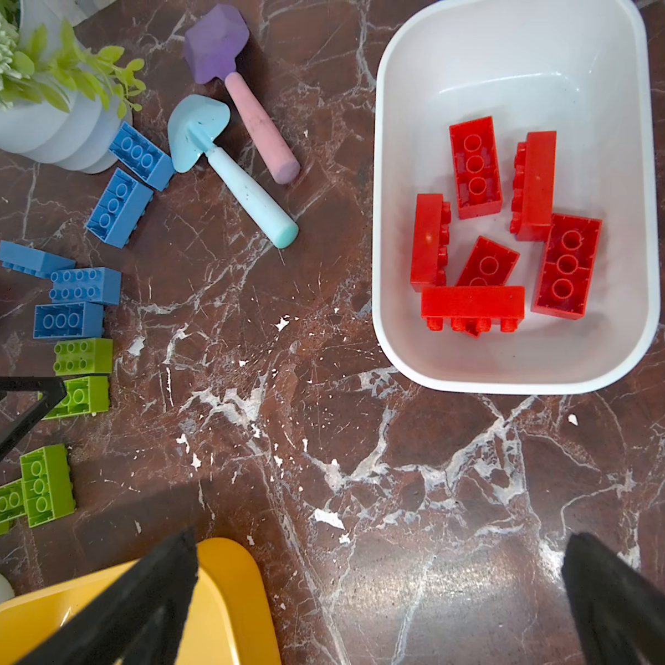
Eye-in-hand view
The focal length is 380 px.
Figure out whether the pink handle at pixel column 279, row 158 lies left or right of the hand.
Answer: Left
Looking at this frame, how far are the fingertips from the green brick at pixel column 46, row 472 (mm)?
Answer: Approximately 414 mm
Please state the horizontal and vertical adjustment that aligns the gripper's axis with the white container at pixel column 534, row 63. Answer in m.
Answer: Right: 0.125 m, then up: 0.132 m
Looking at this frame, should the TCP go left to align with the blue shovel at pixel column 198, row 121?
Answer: Yes
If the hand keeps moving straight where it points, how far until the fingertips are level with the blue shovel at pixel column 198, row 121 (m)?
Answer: Approximately 0.326 m
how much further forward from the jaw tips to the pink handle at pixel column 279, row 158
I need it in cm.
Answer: Approximately 29.1 cm
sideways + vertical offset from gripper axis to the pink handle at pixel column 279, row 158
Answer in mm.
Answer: Left: 77 mm, then up: 69 mm
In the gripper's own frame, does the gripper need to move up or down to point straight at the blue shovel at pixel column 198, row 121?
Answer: Up
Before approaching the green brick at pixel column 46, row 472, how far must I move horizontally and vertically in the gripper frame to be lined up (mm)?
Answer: Left: 309 mm, then down: 183 mm
